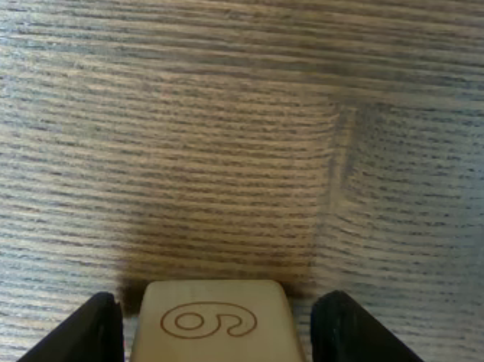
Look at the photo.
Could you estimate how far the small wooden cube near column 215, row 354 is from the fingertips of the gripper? 15 mm
